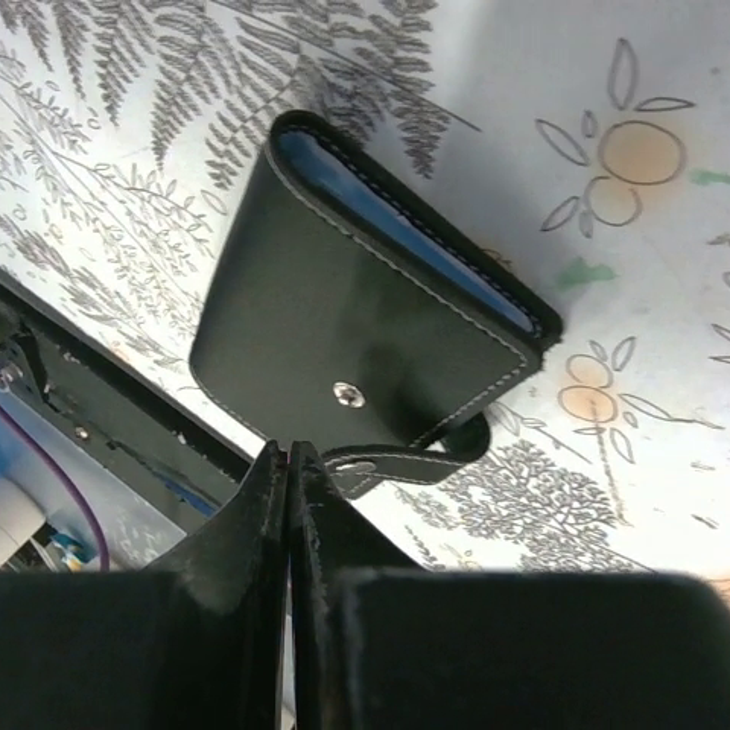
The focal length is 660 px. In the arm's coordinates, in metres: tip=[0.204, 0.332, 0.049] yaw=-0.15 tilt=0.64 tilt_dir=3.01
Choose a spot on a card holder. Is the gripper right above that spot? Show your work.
Card holder: pixel (370, 327)
Where the gripper would land: (361, 372)
Offset right in the image ≈ 0.002 m
Offset up in the image ≈ 0.016 m
Image right, in the arm's axes = (cos(yaw), sin(yaw)) = (cos(-0.15), sin(-0.15)) = (0.989, -0.149)
Image up, in the arm's axes = (-sin(yaw), cos(yaw)) = (0.149, 0.989)
Move = offset right · image right + offset up · image up = 0.002 · (0.989, -0.149) + 0.016 · (0.149, 0.989) = (0.004, 0.016) m
Goal = tip + move = (0.204, 0.332) + (0.004, 0.016) = (0.208, 0.348) m
Length of the move = √(0.004² + 0.016²) = 0.016 m
Lined up (within 0.02 m)? 0.016 < 0.02, so yes
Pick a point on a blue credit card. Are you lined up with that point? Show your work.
Blue credit card: pixel (312, 160)
Where the gripper would land: (361, 372)
Offset right in the image ≈ -0.020 m
Offset up in the image ≈ 0.048 m
Image right, in the arm's axes = (cos(yaw), sin(yaw)) = (cos(-0.15), sin(-0.15)) = (0.989, -0.149)
Image up, in the arm's axes = (-sin(yaw), cos(yaw)) = (0.149, 0.989)
Move = offset right · image right + offset up · image up = -0.020 · (0.989, -0.149) + 0.048 · (0.149, 0.989) = (-0.013, 0.050) m
Goal = tip + move = (0.204, 0.332) + (-0.013, 0.050) = (0.191, 0.382) m
Length of the move = √((-0.013)² + 0.050²) = 0.052 m
Lined up (within 0.02 m)? 0.052 ≥ 0.02, so no
